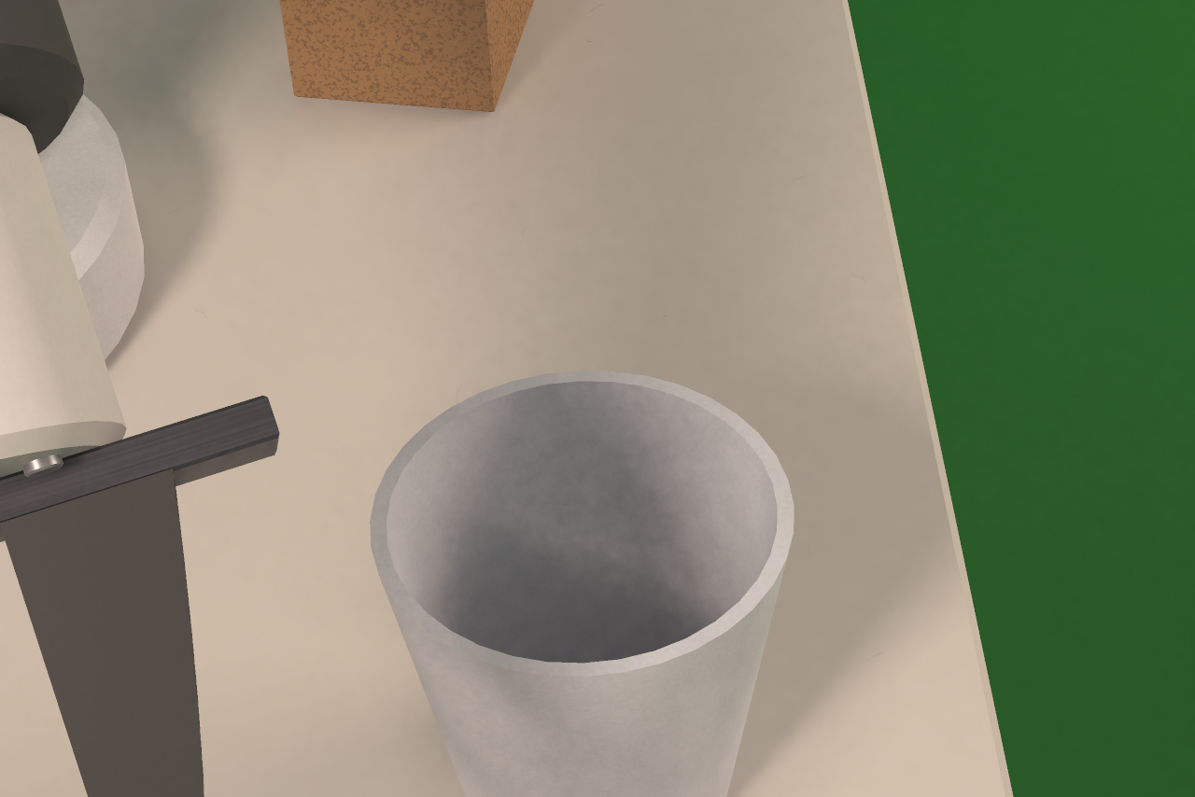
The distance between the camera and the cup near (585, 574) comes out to 0.473 meters.
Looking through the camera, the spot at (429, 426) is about 0.440 meters away.
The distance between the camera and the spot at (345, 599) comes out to 0.510 meters.
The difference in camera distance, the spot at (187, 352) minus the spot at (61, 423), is 0.280 meters.
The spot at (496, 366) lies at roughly 0.563 meters from the camera.
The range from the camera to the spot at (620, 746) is 0.413 meters.
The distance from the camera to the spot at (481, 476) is 0.452 meters.
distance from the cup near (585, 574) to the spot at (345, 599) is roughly 0.064 meters
